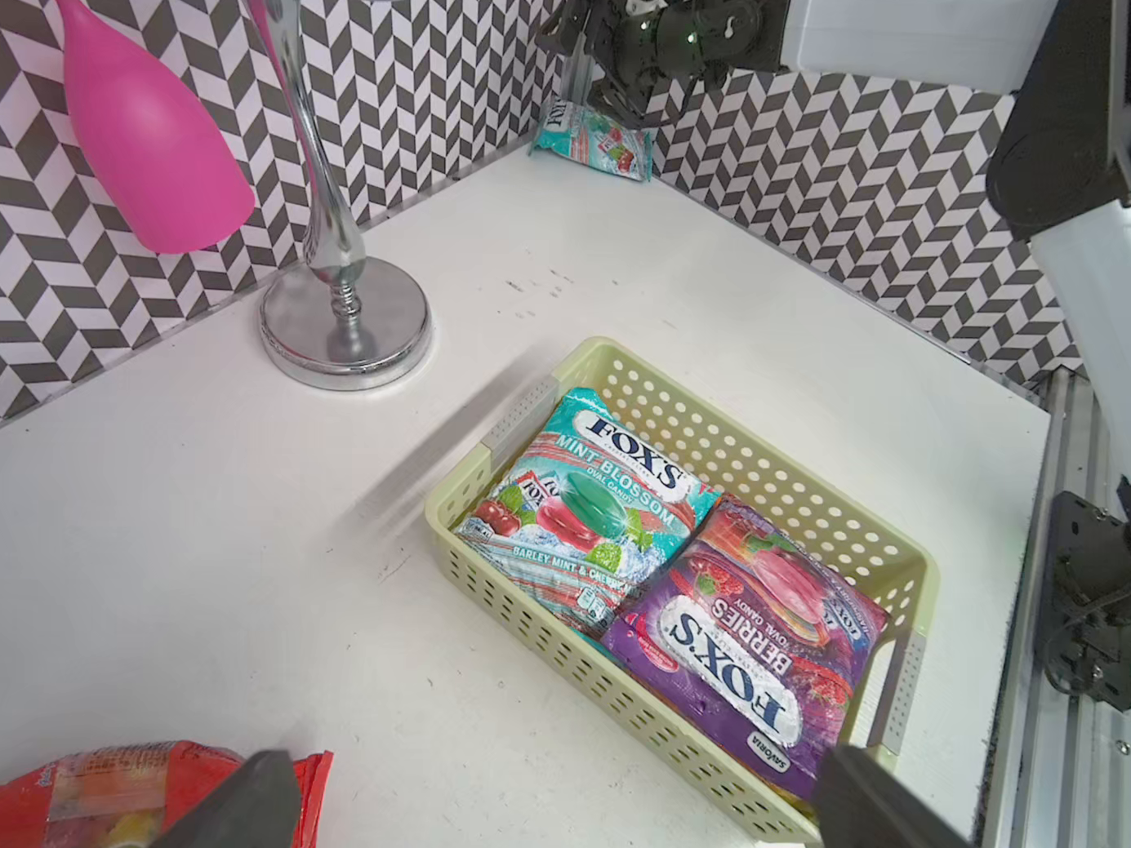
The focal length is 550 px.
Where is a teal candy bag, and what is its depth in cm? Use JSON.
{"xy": [577, 131], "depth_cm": 68.3}
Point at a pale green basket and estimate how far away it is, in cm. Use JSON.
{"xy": [719, 450], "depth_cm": 42.6}
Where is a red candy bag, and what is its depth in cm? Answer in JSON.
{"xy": [38, 841], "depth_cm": 24.7}
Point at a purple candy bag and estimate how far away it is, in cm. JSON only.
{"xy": [752, 631], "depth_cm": 33.4}
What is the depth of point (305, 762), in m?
0.293
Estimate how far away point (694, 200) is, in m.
0.755
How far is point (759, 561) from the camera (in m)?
0.360
